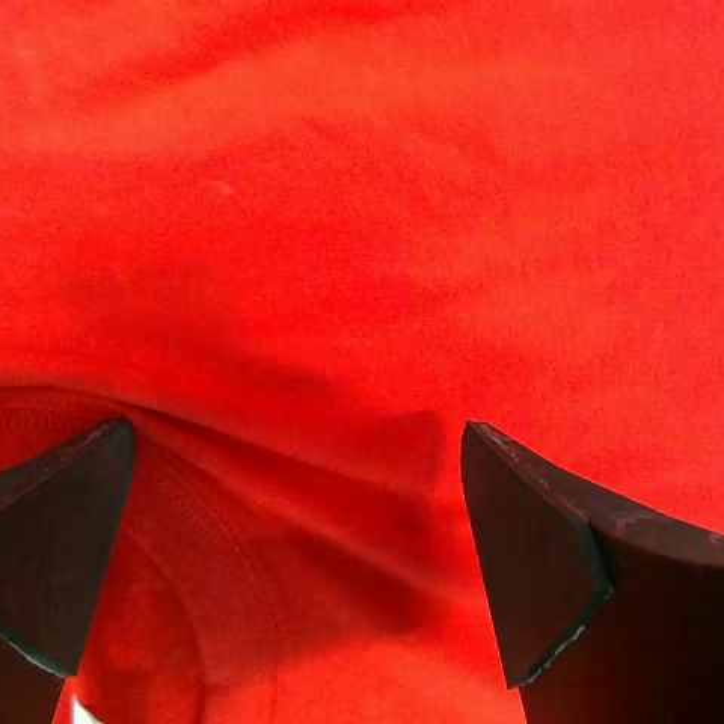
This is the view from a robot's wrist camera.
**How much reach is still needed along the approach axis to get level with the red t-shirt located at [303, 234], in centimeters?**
~3.0 centimeters

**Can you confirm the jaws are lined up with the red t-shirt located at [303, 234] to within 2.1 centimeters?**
no

